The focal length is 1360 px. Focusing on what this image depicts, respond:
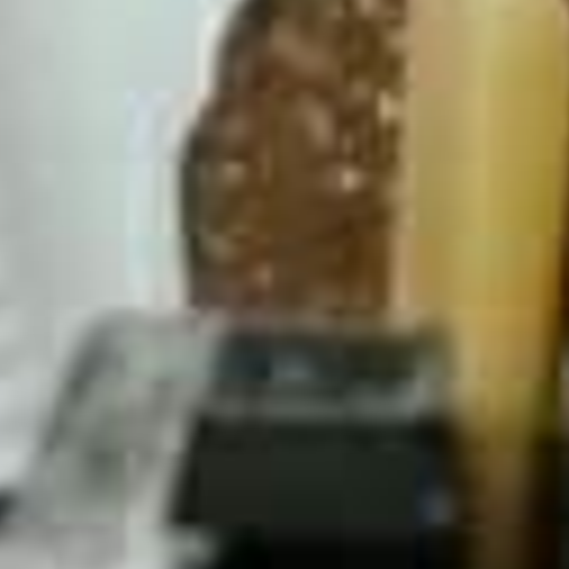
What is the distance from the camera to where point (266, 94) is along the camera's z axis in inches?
4.95

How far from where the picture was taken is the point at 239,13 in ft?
0.41

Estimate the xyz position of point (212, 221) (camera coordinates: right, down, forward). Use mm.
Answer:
(-7, -6, 132)

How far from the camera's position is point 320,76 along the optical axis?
0.12m

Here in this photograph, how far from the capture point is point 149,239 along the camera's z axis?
16.5 cm

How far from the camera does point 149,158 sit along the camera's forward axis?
16.3 cm

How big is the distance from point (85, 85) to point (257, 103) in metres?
0.04

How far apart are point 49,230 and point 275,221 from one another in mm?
50

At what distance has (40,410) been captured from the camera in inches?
6.83

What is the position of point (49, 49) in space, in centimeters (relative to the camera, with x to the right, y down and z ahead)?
(-2.7, -2.8, 16.4)

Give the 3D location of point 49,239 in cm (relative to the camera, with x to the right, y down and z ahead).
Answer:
(-2.8, -0.6, 17.0)

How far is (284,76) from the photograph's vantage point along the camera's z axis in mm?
124

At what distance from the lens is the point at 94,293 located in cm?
17.0

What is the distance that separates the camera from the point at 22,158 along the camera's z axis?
169mm
